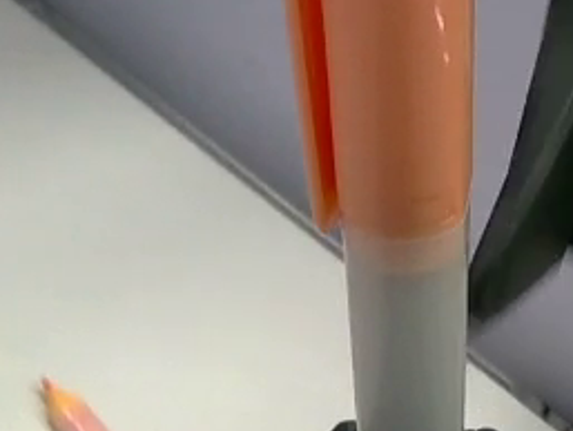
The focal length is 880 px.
[request] Estimate depth: pixel (420, 173). A rough figure will do. Write numbers in words.
[reply] nine centimetres
[request] What is the depth value of pixel (411, 320)? A rough figure will do. Write numbers in words.
[reply] ten centimetres
[request] what depth is pixel (241, 112) at
A rough figure will do. Write numbers in words.
[reply] ninety-one centimetres
[request] Along the viewing direction, how far away is pixel (498, 18)? A rough figure will do. Write numbers in words.
[reply] seventy-six centimetres
[request] Answer this for the image: pixel (516, 90) closer to the camera than pixel (257, 391)? Write 1 for yes and 0 for no.
[reply] 0
